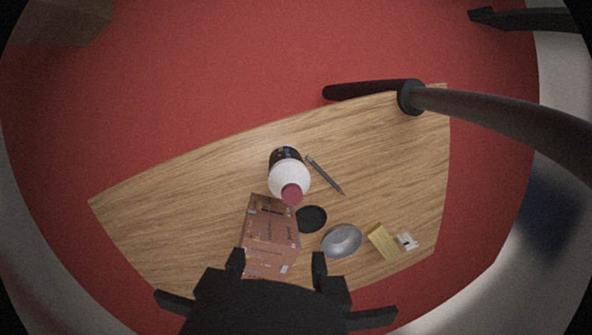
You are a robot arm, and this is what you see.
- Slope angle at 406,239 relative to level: 90 degrees
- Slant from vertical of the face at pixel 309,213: 90 degrees
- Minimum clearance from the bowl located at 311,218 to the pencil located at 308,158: 5.2 centimeters
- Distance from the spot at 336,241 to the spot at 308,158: 25.9 centimeters
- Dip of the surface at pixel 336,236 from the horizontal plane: 0 degrees
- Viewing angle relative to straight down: 22 degrees
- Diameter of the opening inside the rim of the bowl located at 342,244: 11.1 centimeters
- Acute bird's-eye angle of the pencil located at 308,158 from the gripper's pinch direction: 45 degrees
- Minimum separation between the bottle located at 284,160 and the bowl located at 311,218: 7.9 centimeters
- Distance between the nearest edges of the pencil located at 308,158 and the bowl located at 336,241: 6.8 centimeters
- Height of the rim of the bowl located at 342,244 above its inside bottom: 3.6 centimeters
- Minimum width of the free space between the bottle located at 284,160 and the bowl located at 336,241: 16.5 centimeters
